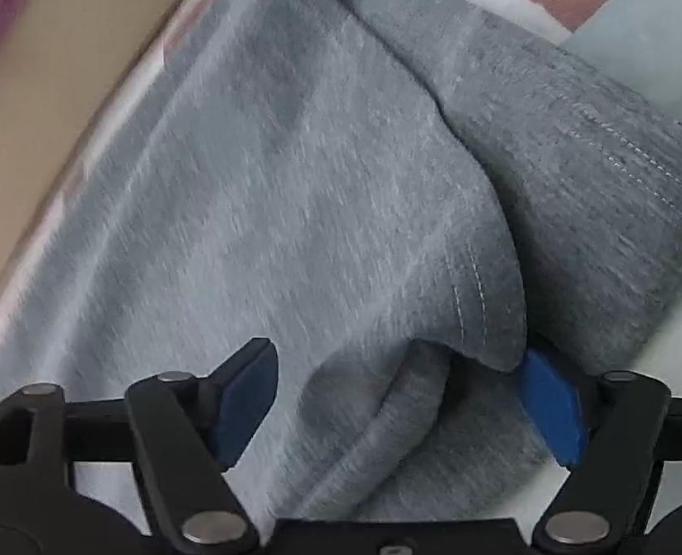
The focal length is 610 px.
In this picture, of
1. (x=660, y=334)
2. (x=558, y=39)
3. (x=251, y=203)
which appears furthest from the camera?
(x=251, y=203)

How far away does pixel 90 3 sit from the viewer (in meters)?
0.45

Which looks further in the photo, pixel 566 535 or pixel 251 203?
pixel 251 203

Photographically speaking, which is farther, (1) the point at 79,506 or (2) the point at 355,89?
(2) the point at 355,89

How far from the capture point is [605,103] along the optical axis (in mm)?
146

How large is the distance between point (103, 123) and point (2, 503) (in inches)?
19.57

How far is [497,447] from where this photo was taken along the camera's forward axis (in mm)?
145

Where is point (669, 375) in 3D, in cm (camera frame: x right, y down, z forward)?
(7.7, 2.5, 13.1)

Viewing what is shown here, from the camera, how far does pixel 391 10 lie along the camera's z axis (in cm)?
23.8

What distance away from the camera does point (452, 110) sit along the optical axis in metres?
0.19

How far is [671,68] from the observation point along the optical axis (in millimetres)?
150

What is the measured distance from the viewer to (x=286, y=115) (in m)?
0.25

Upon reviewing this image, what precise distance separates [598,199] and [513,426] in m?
0.06

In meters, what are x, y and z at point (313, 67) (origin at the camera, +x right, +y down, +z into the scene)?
(-0.012, -0.088, 0.250)

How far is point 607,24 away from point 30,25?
18.11 inches

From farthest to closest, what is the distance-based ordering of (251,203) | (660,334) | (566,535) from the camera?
(251,203), (660,334), (566,535)

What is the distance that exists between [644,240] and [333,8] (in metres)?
0.18

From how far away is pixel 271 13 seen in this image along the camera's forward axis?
0.27 meters

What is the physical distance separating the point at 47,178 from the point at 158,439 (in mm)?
551

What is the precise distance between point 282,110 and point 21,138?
379mm

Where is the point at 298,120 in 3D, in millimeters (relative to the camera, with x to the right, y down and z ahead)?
(-18, -63, 246)

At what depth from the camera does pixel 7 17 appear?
418mm

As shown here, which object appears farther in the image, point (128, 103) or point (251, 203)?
point (128, 103)
